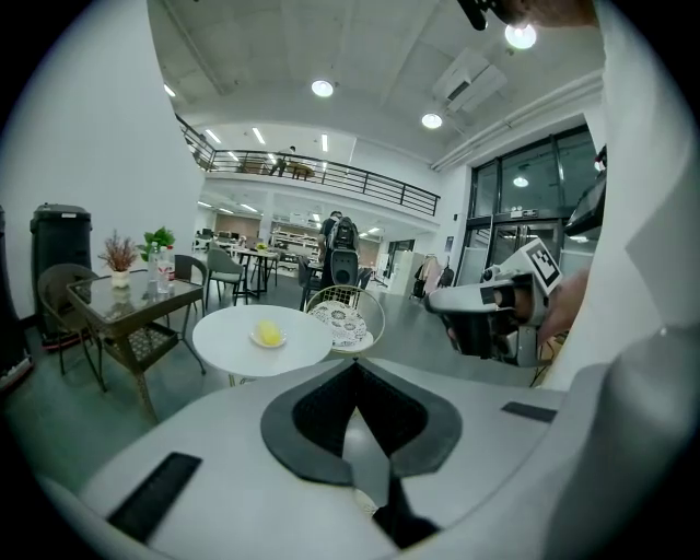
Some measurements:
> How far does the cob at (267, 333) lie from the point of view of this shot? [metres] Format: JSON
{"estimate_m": 0.47}
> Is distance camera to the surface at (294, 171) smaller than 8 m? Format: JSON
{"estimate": true}
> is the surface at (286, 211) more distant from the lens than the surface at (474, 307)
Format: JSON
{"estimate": true}
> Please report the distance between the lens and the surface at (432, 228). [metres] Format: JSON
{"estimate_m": 5.25}
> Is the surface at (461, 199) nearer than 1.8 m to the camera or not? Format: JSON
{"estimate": false}
